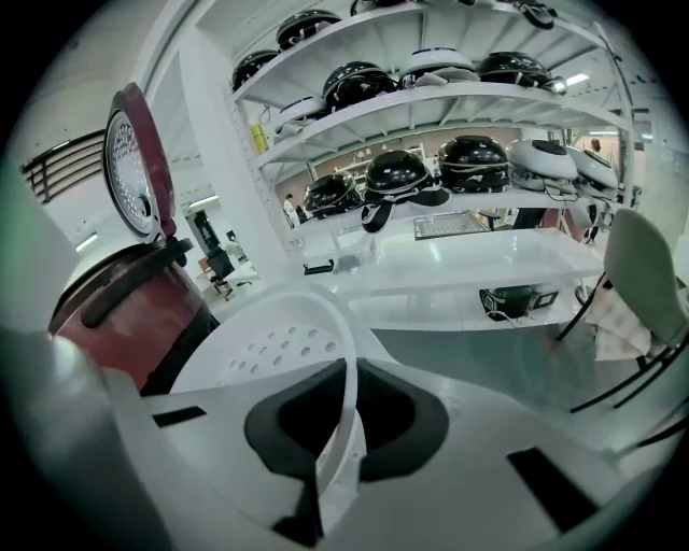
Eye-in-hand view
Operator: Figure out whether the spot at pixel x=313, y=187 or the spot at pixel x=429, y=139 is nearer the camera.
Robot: spot at pixel x=313, y=187
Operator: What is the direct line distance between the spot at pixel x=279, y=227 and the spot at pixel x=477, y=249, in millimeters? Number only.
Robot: 1243
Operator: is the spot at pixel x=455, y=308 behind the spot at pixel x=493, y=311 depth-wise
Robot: yep
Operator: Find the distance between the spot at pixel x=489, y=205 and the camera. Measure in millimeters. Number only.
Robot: 498
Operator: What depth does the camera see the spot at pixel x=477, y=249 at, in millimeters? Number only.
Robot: 890
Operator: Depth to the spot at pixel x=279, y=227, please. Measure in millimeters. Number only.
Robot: 881
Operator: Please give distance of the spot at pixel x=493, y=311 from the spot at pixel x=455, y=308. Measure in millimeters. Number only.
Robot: 275
